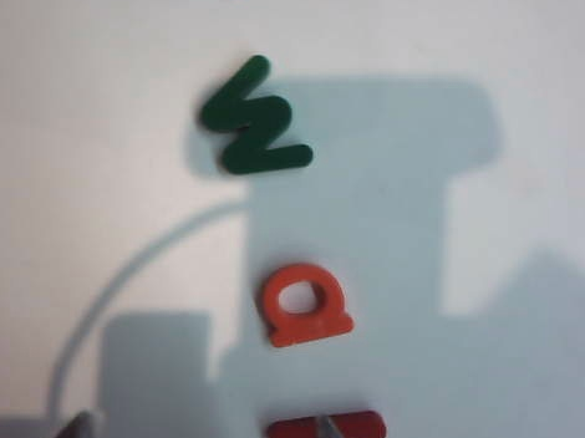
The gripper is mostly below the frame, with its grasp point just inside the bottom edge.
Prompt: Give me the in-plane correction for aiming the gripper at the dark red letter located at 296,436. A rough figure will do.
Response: Right 2 cm / down 5 cm

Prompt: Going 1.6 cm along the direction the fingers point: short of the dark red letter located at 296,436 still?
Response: Yes

